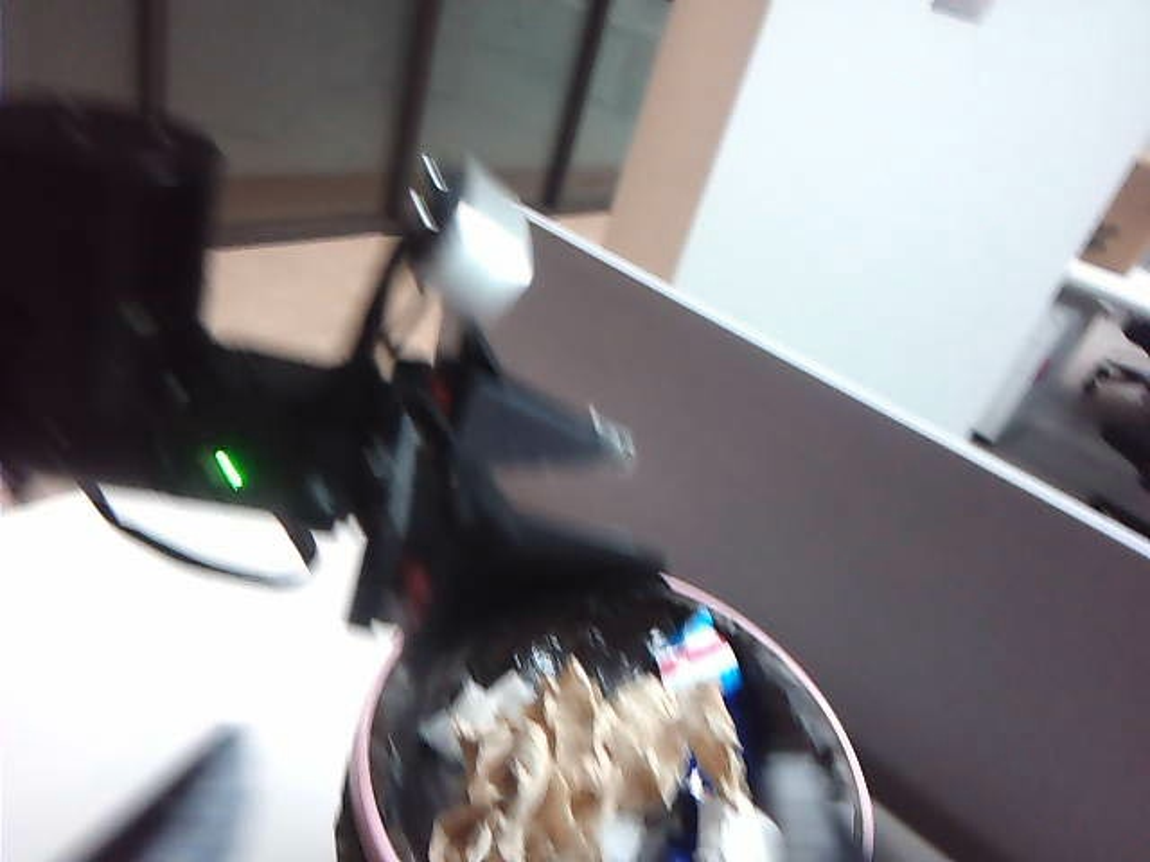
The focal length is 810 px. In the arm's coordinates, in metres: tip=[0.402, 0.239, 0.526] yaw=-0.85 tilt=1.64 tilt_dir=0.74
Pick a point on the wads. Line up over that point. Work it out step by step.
Wads: pixel (584, 744)
Where the gripper would land: below the image
Gap right in the image ≈ 0.053 m
Gap up in the image ≈ 0.193 m
Image right, in the arm's axes = (cos(yaw), sin(yaw)) = (cos(-0.85), sin(-0.85)) = (0.660, -0.751)
Image up, in the arm's axes = (-sin(yaw), cos(yaw)) = (0.751, 0.660)
Move = gap right · image right + gap up · image up = 0.053 · (0.660, -0.751) + 0.193 · (0.751, 0.660) = (0.180, 0.088) m
Goal = tip + move = (0.402, 0.239) + (0.180, 0.088) = (0.582, 0.327) m
Distance to move = √(0.180² + 0.088²) = 0.200 m
Lined up to begin with (within 0.02 m)? 0.200 ≥ 0.02, so no
